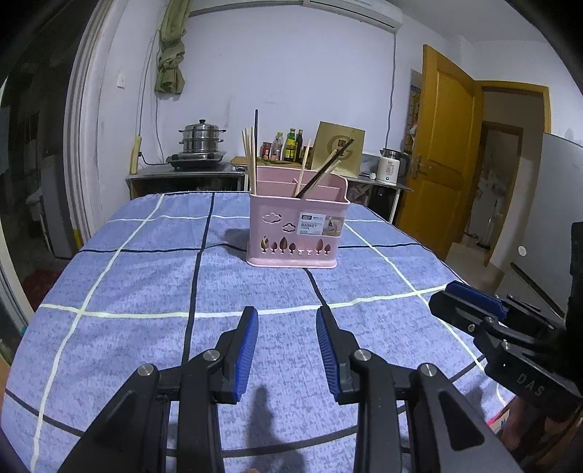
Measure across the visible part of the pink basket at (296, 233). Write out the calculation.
Physical size ~ 13.8 cm
Edges: (250, 215), (343, 220)
Size in the image = sqrt((343 - 250)**2 + (220 - 215)**2) = 93 px
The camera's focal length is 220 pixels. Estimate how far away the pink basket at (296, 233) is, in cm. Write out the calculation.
Distance from the camera = focal length * physical size / size in the image = 220 * 13.8 / 93 = 32.6 cm
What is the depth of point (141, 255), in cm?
32.0
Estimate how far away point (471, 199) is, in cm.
237.2
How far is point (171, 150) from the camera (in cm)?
143.0
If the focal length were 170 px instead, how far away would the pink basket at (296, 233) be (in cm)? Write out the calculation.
Distance from the camera = focal length * physical size / size in the image = 170 * 13.8 / 93 = 25.2 cm
